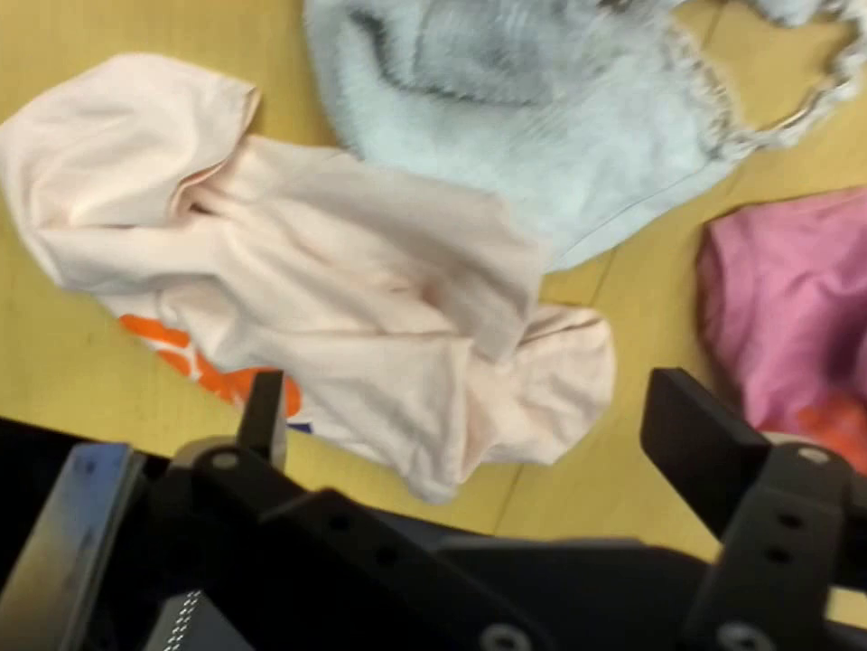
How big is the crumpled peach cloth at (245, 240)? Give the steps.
Actual size: about 36.1 cm
Opposite edges: (7, 119), (597, 418)
Size in pixels = sqrt((597 - 7)^2 + (418 - 119)^2) = 661 px
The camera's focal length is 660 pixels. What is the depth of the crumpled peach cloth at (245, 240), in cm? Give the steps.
Distance from the camera = focal length * actual size / size in pixels = 660 * 36.1 / 661 = 36.0 cm
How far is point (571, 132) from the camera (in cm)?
31.9
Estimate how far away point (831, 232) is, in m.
0.302
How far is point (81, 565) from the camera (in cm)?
8.8
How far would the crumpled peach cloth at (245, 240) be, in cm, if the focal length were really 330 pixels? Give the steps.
Distance from the camera = focal length * actual size / size in pixels = 330 * 36.1 / 661 = 18.0 cm
